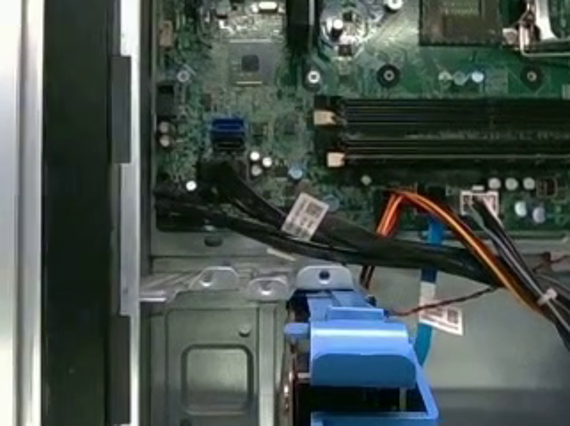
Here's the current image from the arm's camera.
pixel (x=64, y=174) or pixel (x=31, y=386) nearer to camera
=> pixel (x=64, y=174)
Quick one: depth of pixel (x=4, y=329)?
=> ~37.6 centimeters
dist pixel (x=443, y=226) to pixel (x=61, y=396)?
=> ~18.7 centimeters
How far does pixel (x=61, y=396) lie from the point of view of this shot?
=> ~20.0 centimeters
